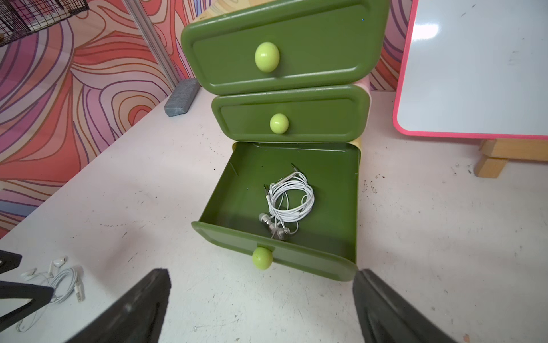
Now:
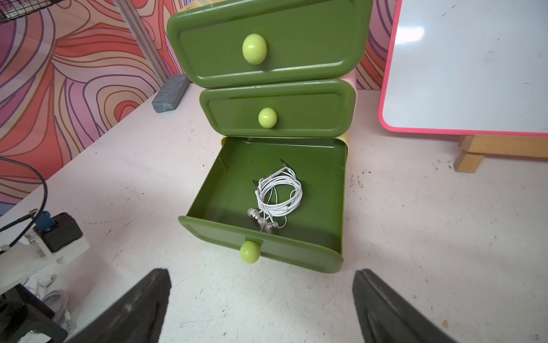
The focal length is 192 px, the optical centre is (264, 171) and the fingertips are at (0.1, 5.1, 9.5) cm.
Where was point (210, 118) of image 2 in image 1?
[222, 123]
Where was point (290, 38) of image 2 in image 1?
[302, 46]
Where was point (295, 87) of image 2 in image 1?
[308, 93]
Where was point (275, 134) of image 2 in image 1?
[287, 139]
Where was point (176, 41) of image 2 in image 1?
[189, 50]
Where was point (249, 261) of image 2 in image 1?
[261, 267]
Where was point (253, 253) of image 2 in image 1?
[265, 259]
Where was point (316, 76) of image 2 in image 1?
[329, 82]
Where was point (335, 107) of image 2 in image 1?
[348, 113]
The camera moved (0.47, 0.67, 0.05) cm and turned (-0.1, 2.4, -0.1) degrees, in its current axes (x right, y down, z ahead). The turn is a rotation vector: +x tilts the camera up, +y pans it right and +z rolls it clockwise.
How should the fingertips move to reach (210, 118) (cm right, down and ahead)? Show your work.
In image 1: (222, 123)
Lens distortion: small
Without the rotation = (222, 123) rotated by (0.1, -2.4, 0.1) degrees = (214, 122)
Shift in x = 214 - 210 = 4 px, too small to triangulate
Depth ≈ 29.4 cm
Right of the camera ≈ -8.2 cm
Down from the camera ≈ -7.5 cm
Offset = (right, down, depth) - fingertips = (-8.2, -7.5, 29.4) - (0.1, 5.1, 9.5) = (-8.3, -12.6, 19.9) cm
Between the fingers? no
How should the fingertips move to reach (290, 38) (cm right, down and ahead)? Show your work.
In image 1: (302, 46)
Lens distortion: small
Without the rotation = (302, 46) rotated by (0.1, -2.4, 0.1) degrees = (294, 47)
Shift in y = 47 - 38 = 9 px, too small to triangulate
Depth ≈ 18.9 cm
Right of the camera ≈ 2.5 cm
Down from the camera ≈ -12.2 cm
Offset = (right, down, depth) - fingertips = (2.5, -12.2, 18.9) - (0.1, 5.1, 9.5) = (2.4, -17.3, 9.4) cm
Between the fingers? no
